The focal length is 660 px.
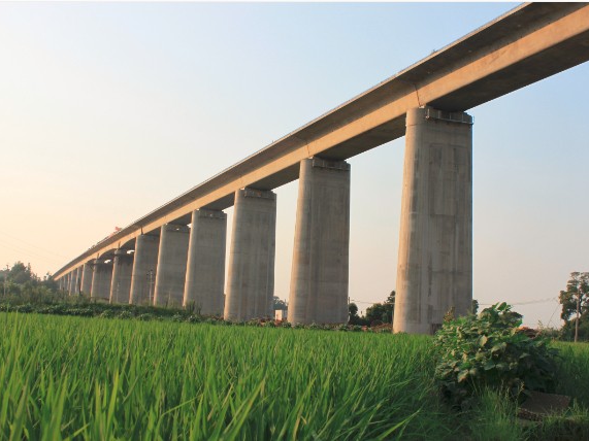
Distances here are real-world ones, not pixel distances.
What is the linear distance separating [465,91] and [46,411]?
91.0 ft

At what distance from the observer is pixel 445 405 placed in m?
8.66

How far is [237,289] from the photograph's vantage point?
163 feet

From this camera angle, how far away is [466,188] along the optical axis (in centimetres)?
3039

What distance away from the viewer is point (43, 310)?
29.4 m

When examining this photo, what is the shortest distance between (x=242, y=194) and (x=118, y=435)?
48.6 meters

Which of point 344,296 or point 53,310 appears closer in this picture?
point 53,310

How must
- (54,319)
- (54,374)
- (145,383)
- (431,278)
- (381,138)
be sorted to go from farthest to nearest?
(381,138) > (431,278) > (54,319) > (54,374) > (145,383)

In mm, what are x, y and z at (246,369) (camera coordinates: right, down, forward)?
(-344, 1056, 4659)

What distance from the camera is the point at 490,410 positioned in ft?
24.5

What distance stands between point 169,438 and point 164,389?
34.8 inches

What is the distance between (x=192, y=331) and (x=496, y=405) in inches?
229

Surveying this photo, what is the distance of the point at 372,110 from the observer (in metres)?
34.1

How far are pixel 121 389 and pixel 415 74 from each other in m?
28.5

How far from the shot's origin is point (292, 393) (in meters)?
4.18

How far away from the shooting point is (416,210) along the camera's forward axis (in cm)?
2938

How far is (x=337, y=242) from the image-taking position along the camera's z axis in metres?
40.9

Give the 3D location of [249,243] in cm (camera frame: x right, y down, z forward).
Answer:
(-348, 178, 5046)

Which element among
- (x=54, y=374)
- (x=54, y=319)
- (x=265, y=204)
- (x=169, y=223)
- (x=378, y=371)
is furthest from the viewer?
(x=169, y=223)

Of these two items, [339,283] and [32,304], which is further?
[339,283]

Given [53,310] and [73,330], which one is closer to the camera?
[73,330]

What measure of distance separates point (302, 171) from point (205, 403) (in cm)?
3842

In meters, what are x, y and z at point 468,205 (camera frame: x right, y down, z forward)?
(8.04, -0.69, 30.38)
